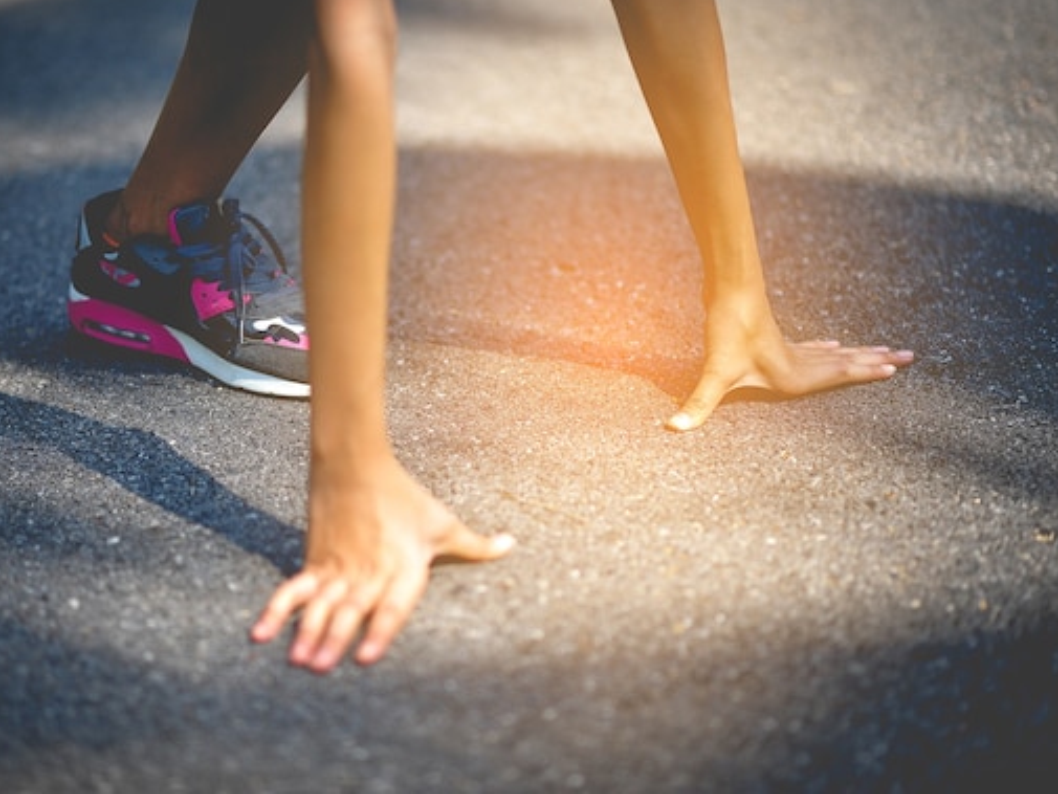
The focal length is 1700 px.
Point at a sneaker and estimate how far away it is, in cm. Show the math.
Position in the image: (195, 296)
Edges: (78, 248), (306, 342)
Apparent span = sqrt((306 - 78)**2 + (342 - 248)**2) = 247 px
Physical span ~ 21.0 cm
Distance = focal length * physical span / apparent span = 1700 * 21.0 / 247 = 144.5 cm
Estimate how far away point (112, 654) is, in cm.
116.6
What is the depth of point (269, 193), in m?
1.81
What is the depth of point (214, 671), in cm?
114.9
